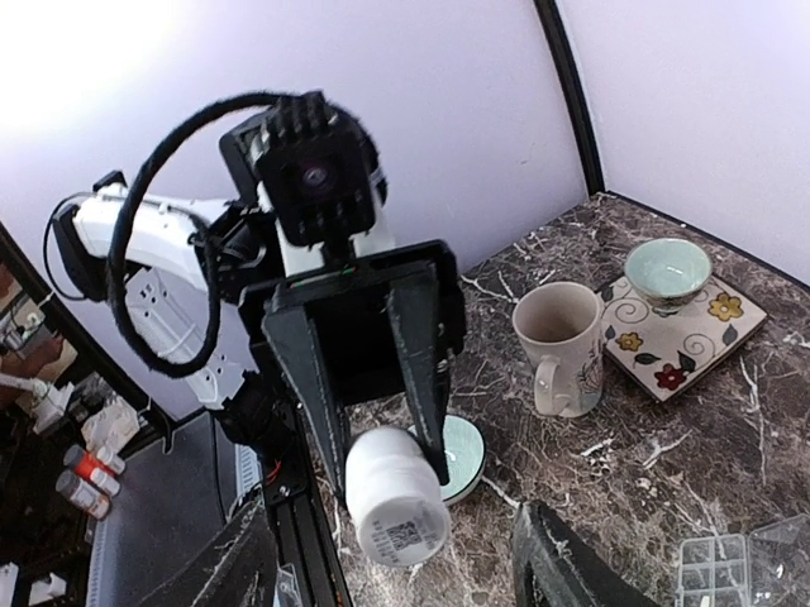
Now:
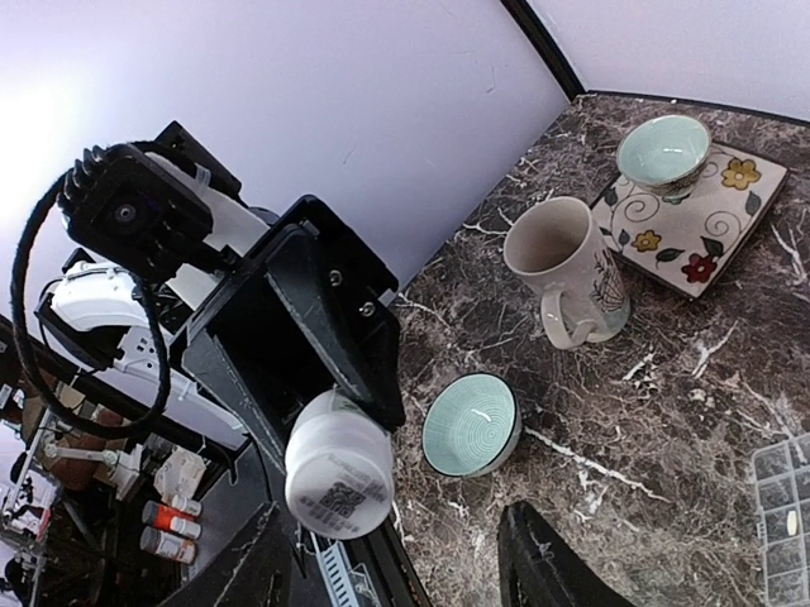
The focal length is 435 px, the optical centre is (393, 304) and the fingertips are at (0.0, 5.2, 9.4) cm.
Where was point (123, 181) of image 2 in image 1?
[336, 152]
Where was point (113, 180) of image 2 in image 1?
[329, 145]
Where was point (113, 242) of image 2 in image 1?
[287, 194]
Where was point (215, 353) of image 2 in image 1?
[306, 337]
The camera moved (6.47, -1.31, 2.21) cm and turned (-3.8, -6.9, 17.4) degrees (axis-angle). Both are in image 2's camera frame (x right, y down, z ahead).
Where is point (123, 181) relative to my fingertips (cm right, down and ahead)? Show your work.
Same point in image 1: (336, 152)
Lens distortion: too large to triangulate
Depth by eye ≈ 11.4 cm
Right of the camera ≈ -8.4 cm
Down from the camera ≈ -3.8 cm
From the fingertips = (right, down, depth) - fingertips = (-8.4, -3.8, 11.4) - (0.0, 5.2, 9.4) = (-8.4, -9.0, 2.0) cm
Would closing now pinch that exact spot? no
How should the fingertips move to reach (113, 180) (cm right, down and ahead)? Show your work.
Same point in image 1: (329, 145)
Lens distortion: too large to triangulate
Depth by eye ≈ 11.1 cm
Right of the camera ≈ -8.6 cm
Down from the camera ≈ -3.8 cm
From the fingertips = (right, down, depth) - fingertips = (-8.6, -3.8, 11.1) - (0.0, 5.2, 9.4) = (-8.6, -9.0, 1.7) cm
Would closing now pinch that exact spot? no
